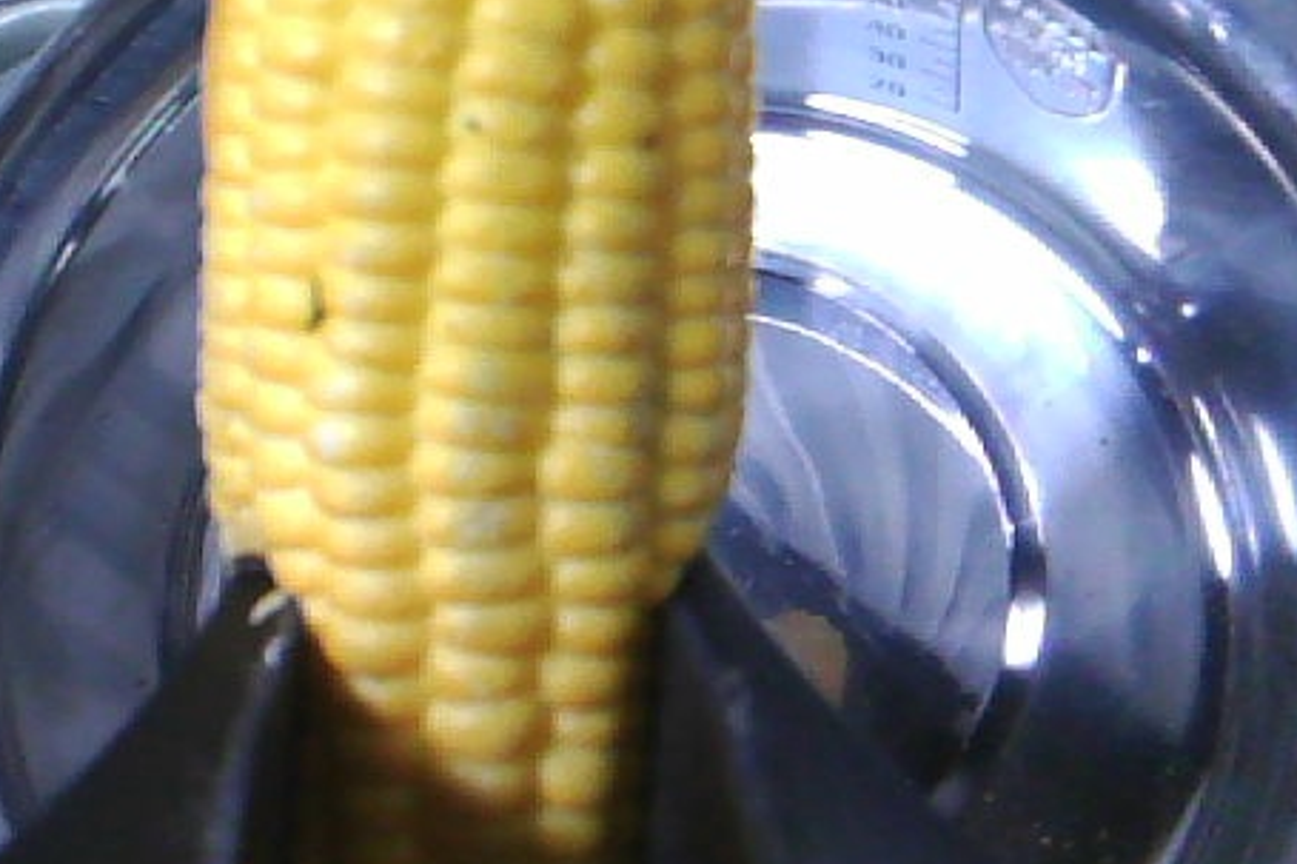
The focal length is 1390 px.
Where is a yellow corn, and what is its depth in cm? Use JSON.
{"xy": [480, 181], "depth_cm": 9.0}
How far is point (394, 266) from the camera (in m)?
0.091
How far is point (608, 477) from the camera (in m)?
0.092
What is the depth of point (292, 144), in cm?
9.3
